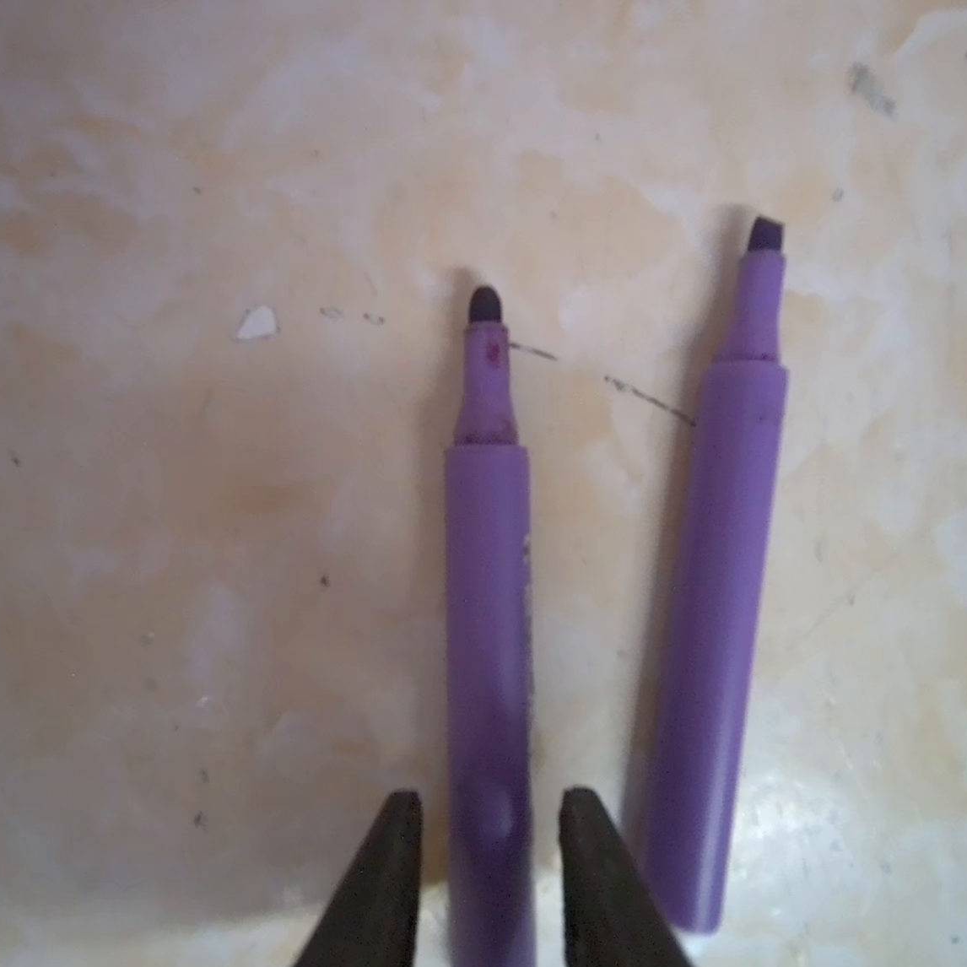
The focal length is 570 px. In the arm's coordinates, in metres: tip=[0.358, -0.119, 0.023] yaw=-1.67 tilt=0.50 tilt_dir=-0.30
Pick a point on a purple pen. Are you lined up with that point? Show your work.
Purple pen: at (734, 440)
Where the gripper would land: (487, 823)
Gap right in the image ≈ 0.043 m
Gap up in the image ≈ 0.061 m
Image right, in the arm's axes = (cos(yaw), sin(yaw)) = (cos(-1.67), sin(-1.67)) = (-0.099, -0.995)
Image up, in the arm's axes = (-sin(yaw), cos(yaw)) = (0.995, -0.099)
Move = gap right × image right + gap up × image up = 0.043 × (-0.099, -0.995) + 0.061 × (0.995, -0.099) = (0.056, -0.049) m
Target = tip + move = (0.358, -0.119) + (0.056, -0.049) = (0.414, -0.168) m
Length of the move = √(0.056² + (-0.049)²) = 0.074 m
Lined up (within 0.02 m)? 0.074 ≥ 0.02, so no
